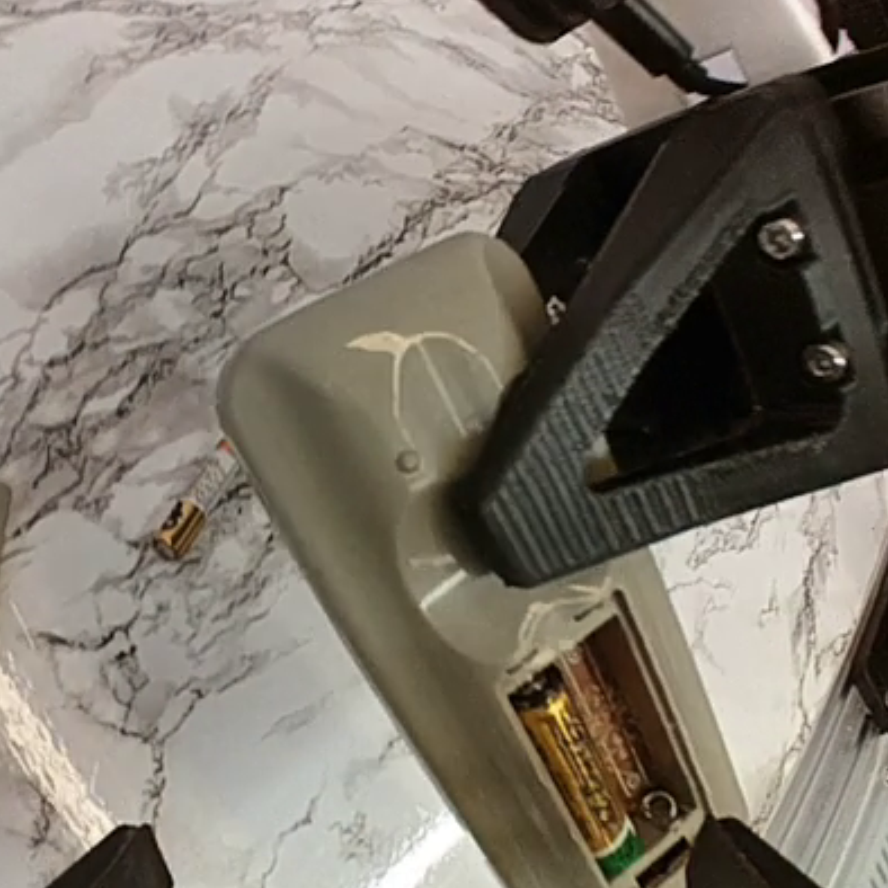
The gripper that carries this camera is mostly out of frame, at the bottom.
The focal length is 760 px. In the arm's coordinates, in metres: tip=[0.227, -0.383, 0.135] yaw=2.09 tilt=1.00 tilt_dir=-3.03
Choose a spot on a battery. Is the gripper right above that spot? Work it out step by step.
Battery: at (544, 706)
Spot straight below the gripper: (190, 843)
Offset right in the picture ≈ 0.016 m
Offset up in the picture ≈ 0.023 m
Picture right, in the arm's axes = (cos(yaw), sin(yaw)) = (cos(2.09), sin(2.09)) = (-0.496, 0.868)
Picture up, in the arm's axes = (-sin(yaw), cos(yaw)) = (-0.868, -0.496)
Move = offset right · picture right + offset up · picture up = 0.016 · (-0.496, 0.868) + 0.023 · (-0.868, -0.496) = (-0.028, 0.002) m
Target = tip + move = (0.227, -0.383) + (-0.028, 0.002) = (0.199, -0.381) m
Length of the move = √((-0.028)² + 0.002²) = 0.028 m
Lined up (within 0.02 m)? 0.028 ≥ 0.02, so no
